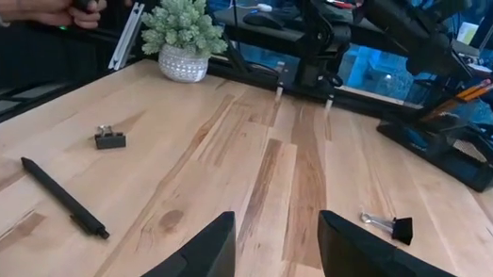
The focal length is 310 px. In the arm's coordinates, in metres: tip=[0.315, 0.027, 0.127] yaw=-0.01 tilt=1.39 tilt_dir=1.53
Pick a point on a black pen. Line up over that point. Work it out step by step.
Black pen: pixel (81, 216)
Spot straight below the gripper: below the image
Gap right in the image ≈ -0.136 m
Gap up in the image ≈ 0.121 m
Image right, in the arm's axes = (cos(yaw), sin(yaw)) = (cos(-0.01), sin(-0.01)) = (1.000, -0.010)
Image up, in the arm's axes = (-sin(yaw), cos(yaw)) = (0.010, 1.000)
Move = gap right × image right + gap up × image up = -0.136 × (1.000, -0.010) + 0.121 × (0.010, 1.000) = (-0.135, 0.122) m
Target = tip + move = (0.315, 0.027) + (-0.135, 0.122) = (0.180, 0.149) m
Distance to move = √((-0.135)² + 0.122²) = 0.182 m
Lined up before moving (within 0.02 m)? 0.182 ≥ 0.02, so no
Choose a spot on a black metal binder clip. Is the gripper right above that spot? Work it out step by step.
Black metal binder clip: pixel (110, 139)
Spot straight below the gripper: below the image
Gap right in the image ≈ -0.158 m
Gap up in the image ≈ 0.243 m
Image right, in the arm's axes = (cos(yaw), sin(yaw)) = (cos(-0.01), sin(-0.01)) = (1.000, -0.010)
Image up, in the arm's axes = (-sin(yaw), cos(yaw)) = (0.010, 1.000)
Move = gap right × image right + gap up × image up = -0.158 × (1.000, -0.010) + 0.243 × (0.010, 1.000) = (-0.156, 0.245) m
Target = tip + move = (0.315, 0.027) + (-0.156, 0.245) = (0.159, 0.272) m
Distance to move = √((-0.156)² + 0.245²) = 0.290 m
Lined up (within 0.02 m)? 0.290 ≥ 0.02, so no
